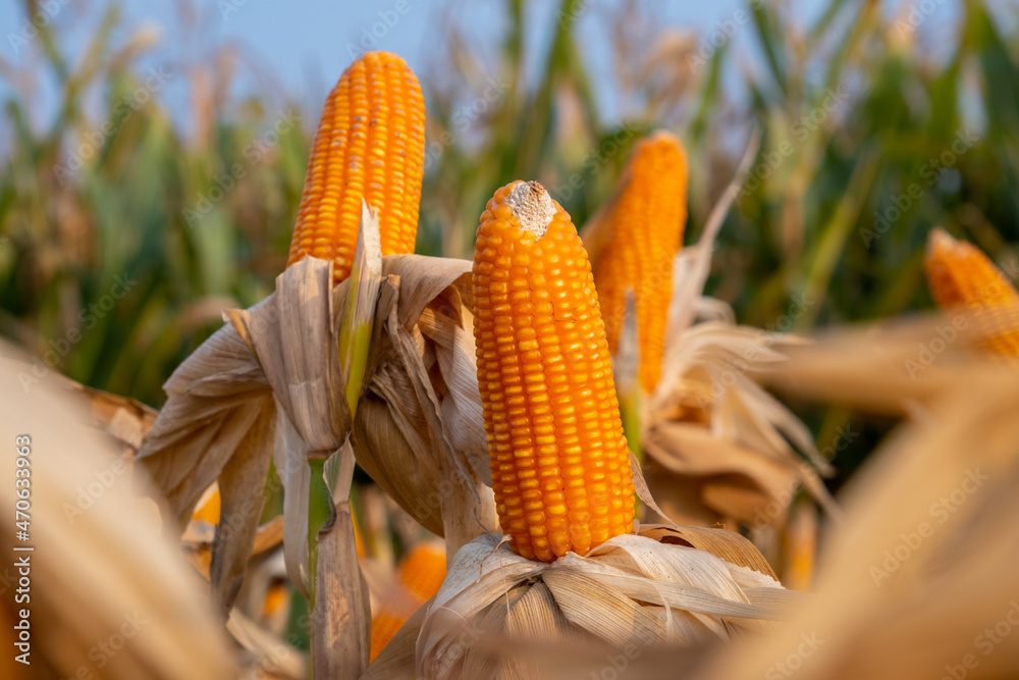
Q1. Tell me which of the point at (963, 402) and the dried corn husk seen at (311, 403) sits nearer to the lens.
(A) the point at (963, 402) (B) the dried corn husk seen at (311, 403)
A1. A

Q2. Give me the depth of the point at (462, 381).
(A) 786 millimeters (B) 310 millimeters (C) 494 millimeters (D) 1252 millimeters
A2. C

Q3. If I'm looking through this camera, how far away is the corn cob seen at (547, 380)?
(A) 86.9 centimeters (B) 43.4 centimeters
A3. B

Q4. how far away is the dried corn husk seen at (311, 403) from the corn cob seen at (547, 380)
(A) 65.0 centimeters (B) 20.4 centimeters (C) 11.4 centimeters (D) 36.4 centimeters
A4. C

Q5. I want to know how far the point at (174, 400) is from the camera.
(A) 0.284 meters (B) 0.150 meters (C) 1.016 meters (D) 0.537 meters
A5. D

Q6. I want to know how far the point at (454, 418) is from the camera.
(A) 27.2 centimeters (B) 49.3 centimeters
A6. B

